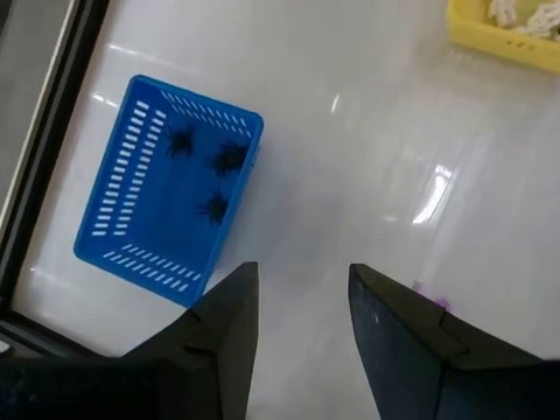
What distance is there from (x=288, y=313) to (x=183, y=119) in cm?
19.3

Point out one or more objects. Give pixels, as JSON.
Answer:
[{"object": "purple trinket", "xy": [442, 301]}]

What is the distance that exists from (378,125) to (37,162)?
0.311 meters

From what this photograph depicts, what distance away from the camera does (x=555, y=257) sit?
29.1cm

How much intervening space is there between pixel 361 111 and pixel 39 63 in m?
1.430

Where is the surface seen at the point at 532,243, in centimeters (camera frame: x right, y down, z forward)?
(19.4, 2.6, 29.3)

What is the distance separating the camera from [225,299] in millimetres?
79

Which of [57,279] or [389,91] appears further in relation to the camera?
[57,279]

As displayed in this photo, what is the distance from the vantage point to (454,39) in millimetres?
293

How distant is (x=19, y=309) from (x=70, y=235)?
9.6cm

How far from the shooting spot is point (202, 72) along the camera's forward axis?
0.338 metres

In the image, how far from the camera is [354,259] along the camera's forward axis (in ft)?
1.035

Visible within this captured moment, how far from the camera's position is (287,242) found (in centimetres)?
32.5

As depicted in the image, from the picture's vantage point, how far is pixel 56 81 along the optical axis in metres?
0.353

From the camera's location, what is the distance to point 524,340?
0.965 ft

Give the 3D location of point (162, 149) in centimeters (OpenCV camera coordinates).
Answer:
(-10.5, -5.4, 33.6)

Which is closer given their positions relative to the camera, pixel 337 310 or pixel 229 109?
pixel 229 109

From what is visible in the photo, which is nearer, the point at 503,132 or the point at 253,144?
the point at 253,144
